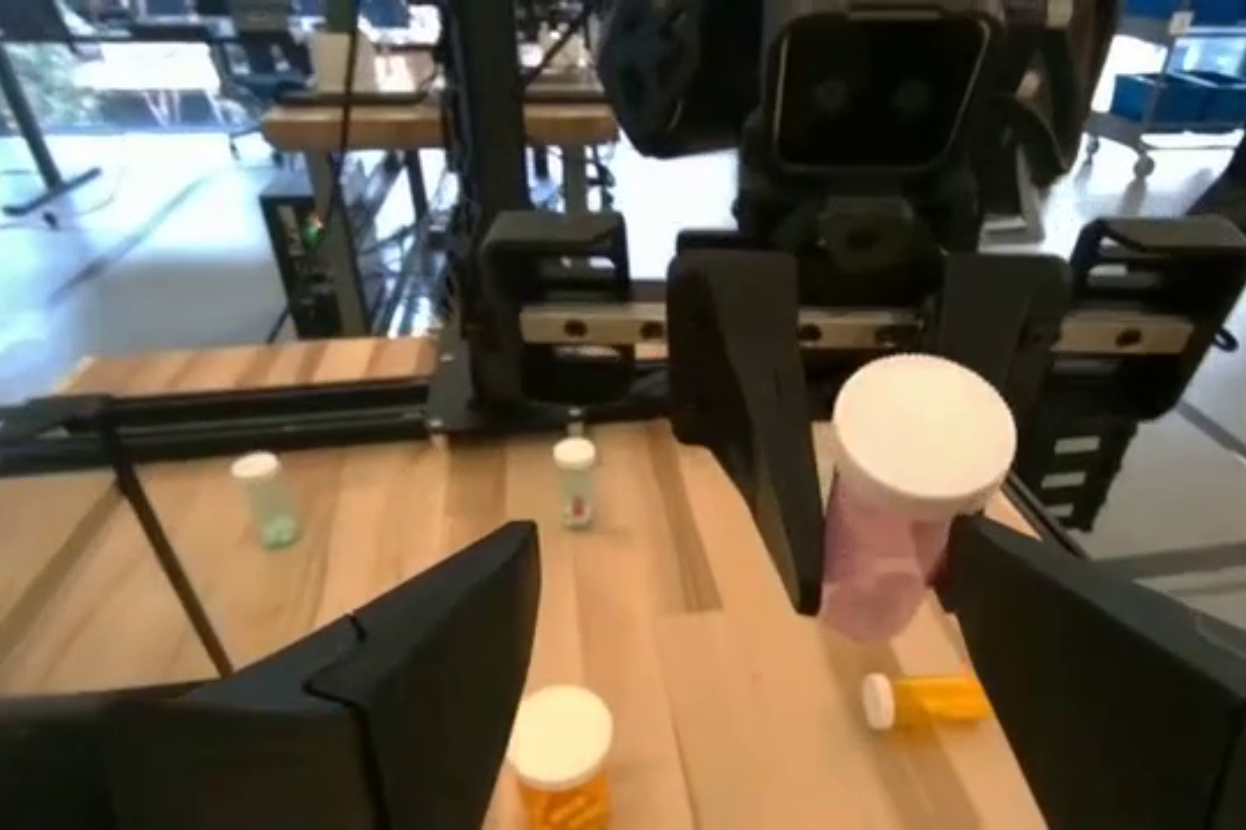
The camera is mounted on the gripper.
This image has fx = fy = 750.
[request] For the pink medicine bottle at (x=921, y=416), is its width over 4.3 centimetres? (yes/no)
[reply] no
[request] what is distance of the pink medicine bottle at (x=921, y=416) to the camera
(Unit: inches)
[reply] 4.3 inches
